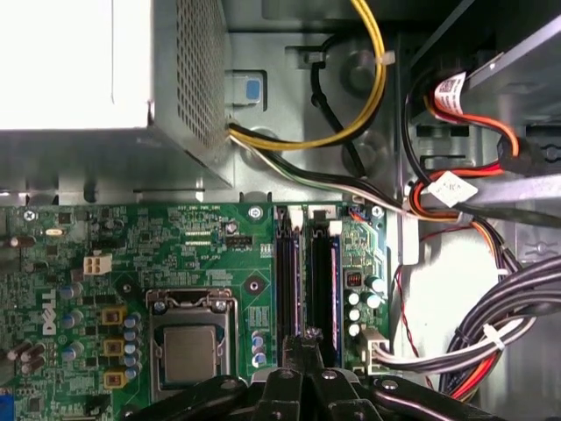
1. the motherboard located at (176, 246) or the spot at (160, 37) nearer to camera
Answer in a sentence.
In the depth comparison of the motherboard located at (176, 246) and the spot at (160, 37), the closer one is the spot at (160, 37).
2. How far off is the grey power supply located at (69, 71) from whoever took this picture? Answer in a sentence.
Seen from the camera, the grey power supply located at (69, 71) lies at a depth of 2.6 inches.
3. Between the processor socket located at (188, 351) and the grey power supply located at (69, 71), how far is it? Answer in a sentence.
Taking depth into account, the grey power supply located at (69, 71) and the processor socket located at (188, 351) are 6.8 inches apart.
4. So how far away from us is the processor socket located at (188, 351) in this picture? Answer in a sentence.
Looking through the camera, the processor socket located at (188, 351) is about 7.9 inches away.
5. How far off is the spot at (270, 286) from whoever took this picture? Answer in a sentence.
Looking through the camera, the spot at (270, 286) is about 8.2 inches away.
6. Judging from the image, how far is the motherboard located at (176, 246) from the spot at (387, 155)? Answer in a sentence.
The spot at (387, 155) lies at a distance from the motherboard located at (176, 246) of about 5.6 inches.
